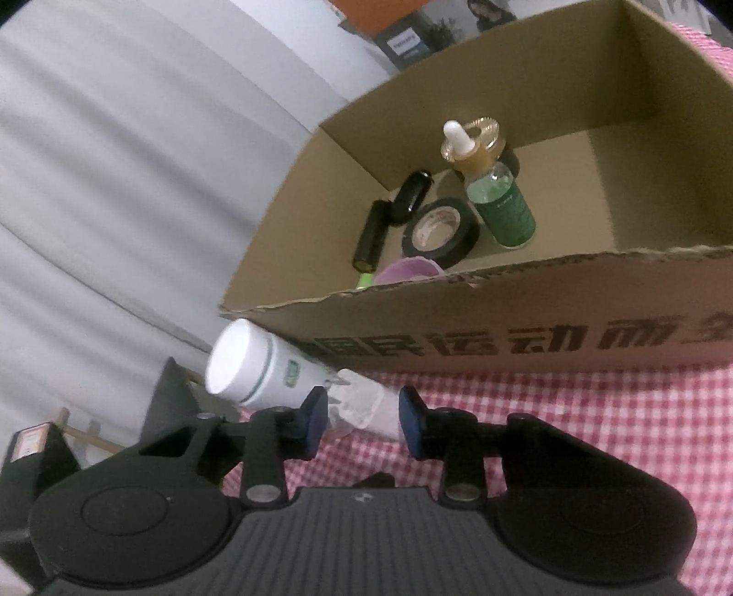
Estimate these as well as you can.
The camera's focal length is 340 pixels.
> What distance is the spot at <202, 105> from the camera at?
40.0 in
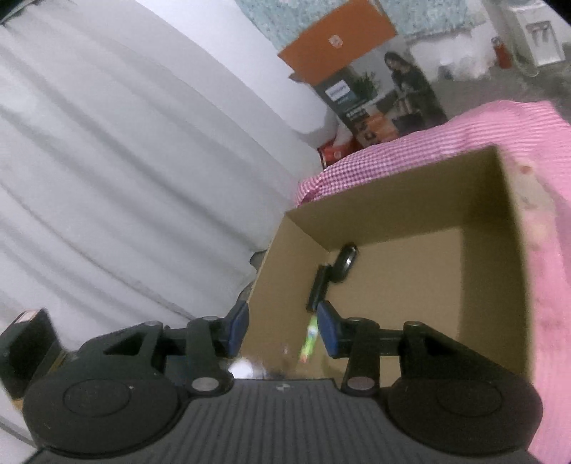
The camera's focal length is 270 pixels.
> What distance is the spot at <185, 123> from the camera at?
47.4 in
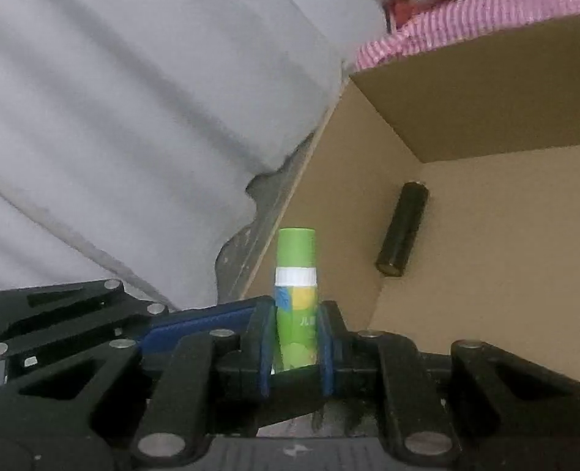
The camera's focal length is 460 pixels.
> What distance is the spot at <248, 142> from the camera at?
54.1 in
